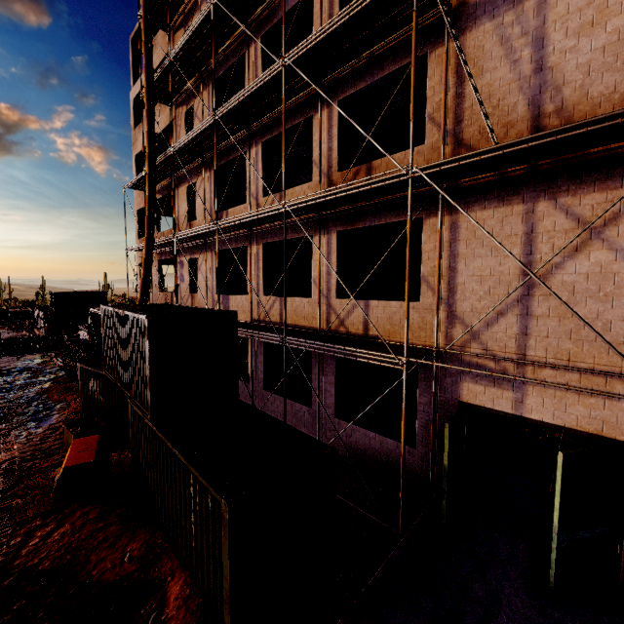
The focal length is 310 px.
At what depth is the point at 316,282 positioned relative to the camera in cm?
1082

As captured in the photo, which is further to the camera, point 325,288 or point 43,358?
point 43,358

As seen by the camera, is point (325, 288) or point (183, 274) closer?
point (325, 288)

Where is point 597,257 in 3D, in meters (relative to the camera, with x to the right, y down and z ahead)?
(5.25, -1.00, 5.74)

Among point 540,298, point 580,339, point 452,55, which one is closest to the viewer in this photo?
point 580,339

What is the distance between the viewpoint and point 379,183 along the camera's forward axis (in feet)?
22.6

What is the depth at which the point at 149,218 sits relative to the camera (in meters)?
15.0

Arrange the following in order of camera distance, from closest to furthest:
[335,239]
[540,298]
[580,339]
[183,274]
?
[580,339]
[540,298]
[335,239]
[183,274]

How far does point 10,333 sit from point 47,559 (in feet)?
147

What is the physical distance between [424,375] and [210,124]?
12.2 metres

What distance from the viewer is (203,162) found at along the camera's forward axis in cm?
1555

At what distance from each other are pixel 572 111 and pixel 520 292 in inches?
137

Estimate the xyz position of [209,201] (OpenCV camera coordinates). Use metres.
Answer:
(-5.22, -5.62, 15.84)

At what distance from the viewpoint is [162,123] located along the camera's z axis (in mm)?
19516

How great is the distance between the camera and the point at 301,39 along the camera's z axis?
13016 millimetres

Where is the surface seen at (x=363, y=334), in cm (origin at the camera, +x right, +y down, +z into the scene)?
(157, 70, 954)

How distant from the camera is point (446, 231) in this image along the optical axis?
7.63m

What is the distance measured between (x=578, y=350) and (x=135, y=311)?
10896 mm

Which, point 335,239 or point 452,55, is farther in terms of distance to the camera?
point 335,239

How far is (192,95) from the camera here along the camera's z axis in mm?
16500

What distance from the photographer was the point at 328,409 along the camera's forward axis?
10.8 m

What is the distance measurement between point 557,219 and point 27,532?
13875mm

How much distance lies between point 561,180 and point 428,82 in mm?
4076
